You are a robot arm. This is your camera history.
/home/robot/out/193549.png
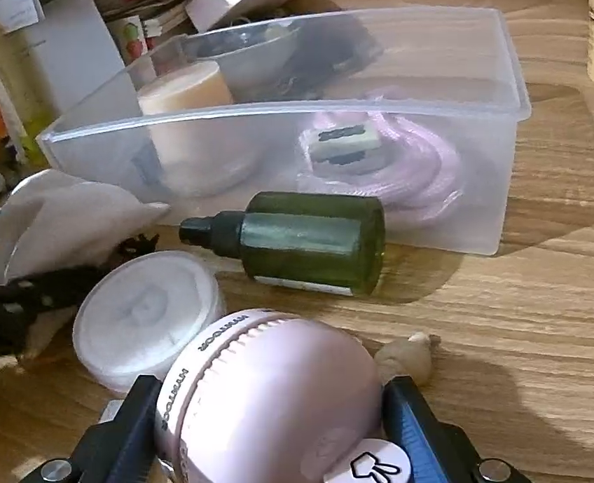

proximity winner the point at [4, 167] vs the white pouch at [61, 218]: the white pouch at [61, 218]
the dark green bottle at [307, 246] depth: 7 inches
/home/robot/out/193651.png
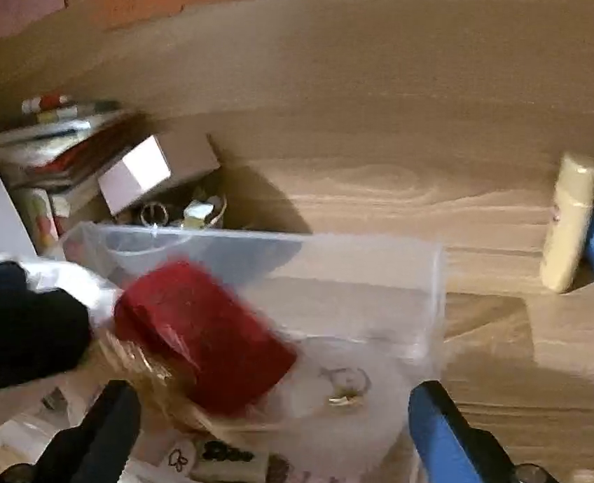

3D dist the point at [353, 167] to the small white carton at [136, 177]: 7 inches
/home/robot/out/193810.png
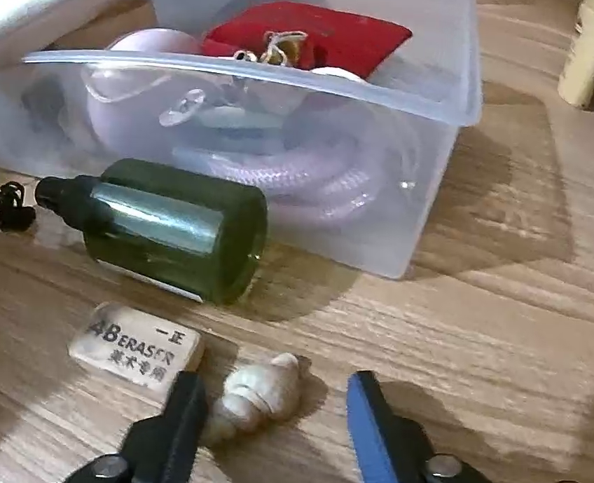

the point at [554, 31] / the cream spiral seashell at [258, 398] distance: 14 inches
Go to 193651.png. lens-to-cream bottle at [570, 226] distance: 10 inches
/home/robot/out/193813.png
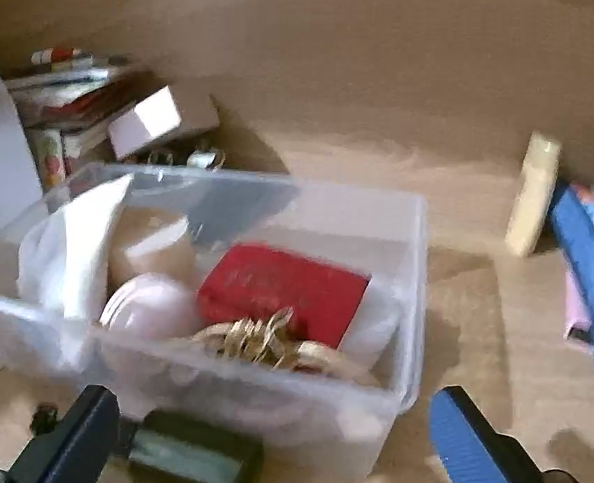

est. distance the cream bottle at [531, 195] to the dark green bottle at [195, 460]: 12 inches
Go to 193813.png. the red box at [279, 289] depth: 8 inches
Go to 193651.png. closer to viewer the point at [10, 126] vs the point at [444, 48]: the point at [444, 48]
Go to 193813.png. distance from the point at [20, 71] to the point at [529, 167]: 19 inches
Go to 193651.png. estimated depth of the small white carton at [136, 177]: 12 inches
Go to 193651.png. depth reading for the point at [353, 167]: 13 inches
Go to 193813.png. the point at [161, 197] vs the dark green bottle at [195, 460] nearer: the dark green bottle at [195, 460]
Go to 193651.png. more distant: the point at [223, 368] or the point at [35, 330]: the point at [223, 368]
